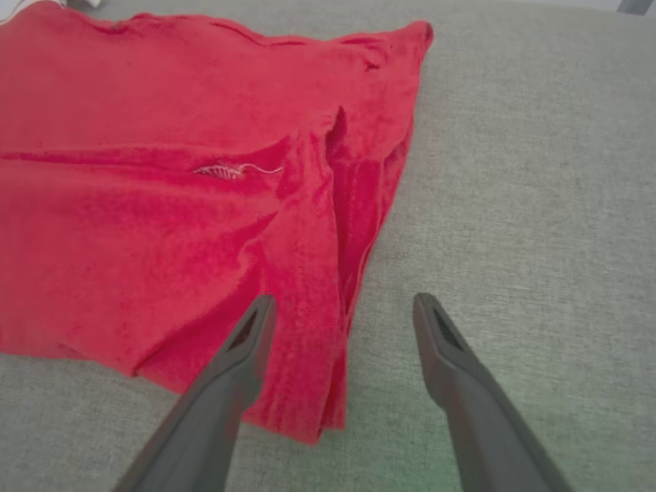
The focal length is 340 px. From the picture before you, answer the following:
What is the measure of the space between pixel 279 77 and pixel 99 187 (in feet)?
0.352

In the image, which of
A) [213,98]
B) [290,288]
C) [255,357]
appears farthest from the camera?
[213,98]

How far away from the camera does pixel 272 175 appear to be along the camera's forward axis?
0.518 ft

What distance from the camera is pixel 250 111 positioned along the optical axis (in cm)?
17.7

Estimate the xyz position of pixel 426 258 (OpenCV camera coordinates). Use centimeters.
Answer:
(4.3, 0.6, 14.7)

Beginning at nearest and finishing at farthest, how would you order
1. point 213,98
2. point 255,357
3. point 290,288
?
1. point 255,357
2. point 290,288
3. point 213,98

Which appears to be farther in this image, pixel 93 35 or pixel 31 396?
pixel 93 35

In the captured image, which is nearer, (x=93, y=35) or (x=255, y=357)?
(x=255, y=357)

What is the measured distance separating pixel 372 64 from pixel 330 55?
0.024m

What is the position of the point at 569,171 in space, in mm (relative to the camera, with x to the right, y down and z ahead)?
(122, -37, 164)

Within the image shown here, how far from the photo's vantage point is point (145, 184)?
156 mm

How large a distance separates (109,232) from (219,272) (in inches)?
2.22

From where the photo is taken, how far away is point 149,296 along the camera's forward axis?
13.7 centimetres

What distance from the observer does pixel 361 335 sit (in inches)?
5.35

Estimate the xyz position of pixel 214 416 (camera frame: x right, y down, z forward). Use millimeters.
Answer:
(-23, 34, 68)

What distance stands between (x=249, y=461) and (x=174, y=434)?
0.075 meters

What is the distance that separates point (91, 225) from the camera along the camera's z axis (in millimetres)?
151

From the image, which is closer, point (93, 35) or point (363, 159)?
point (363, 159)

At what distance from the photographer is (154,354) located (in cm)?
12.8

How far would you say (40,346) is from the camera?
13.7cm

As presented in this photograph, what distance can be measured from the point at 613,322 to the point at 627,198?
67mm

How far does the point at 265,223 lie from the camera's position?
144 millimetres
